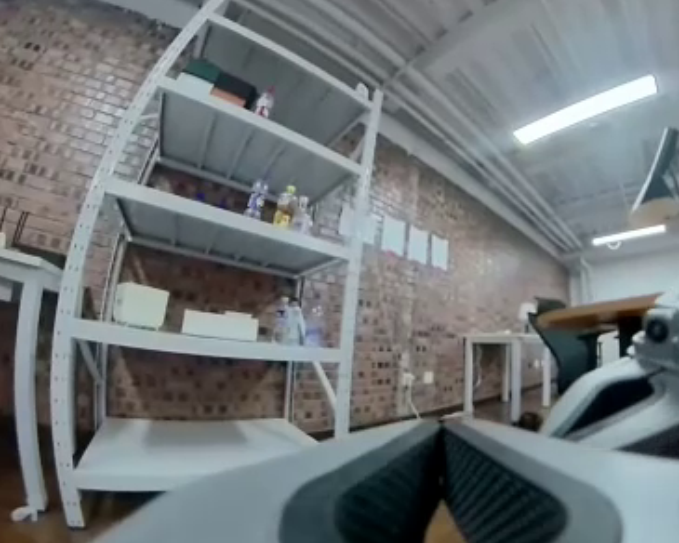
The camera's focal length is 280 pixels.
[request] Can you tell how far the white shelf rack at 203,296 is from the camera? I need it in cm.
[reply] 139.8 centimetres
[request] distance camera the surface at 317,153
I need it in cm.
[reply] 112.8 centimetres
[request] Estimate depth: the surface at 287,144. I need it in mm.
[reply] 1156 millimetres
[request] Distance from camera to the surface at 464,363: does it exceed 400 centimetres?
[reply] nope
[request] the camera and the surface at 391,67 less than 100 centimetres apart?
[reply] nope
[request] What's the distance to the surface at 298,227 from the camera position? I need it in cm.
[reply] 113.9 centimetres
